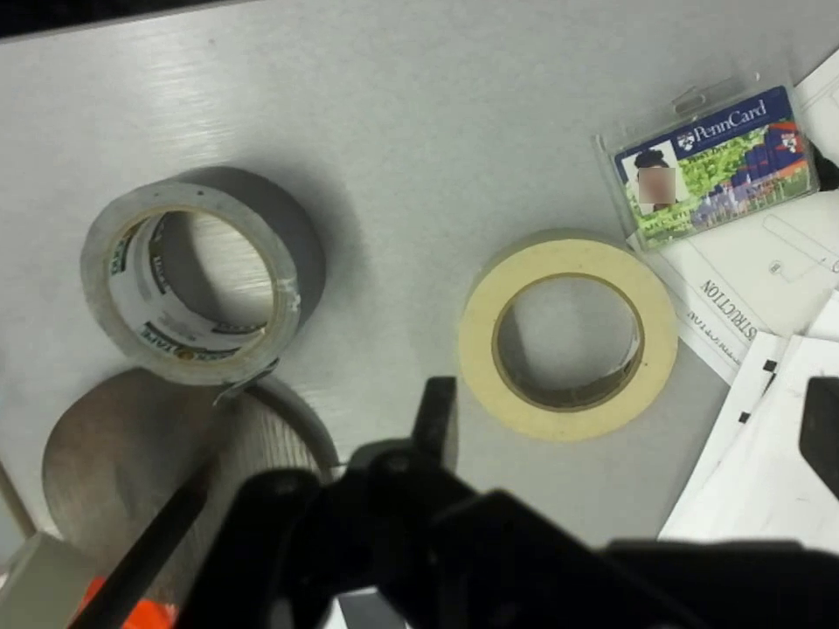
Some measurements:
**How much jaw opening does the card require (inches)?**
roughly 2.2 in

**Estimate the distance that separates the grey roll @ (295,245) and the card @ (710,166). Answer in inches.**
roughly 8.2 in

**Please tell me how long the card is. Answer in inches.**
roughly 3.5 in

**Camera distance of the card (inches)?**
roughly 12.6 in

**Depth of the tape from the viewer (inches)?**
roughly 14.3 in

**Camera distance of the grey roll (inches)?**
roughly 12.2 in

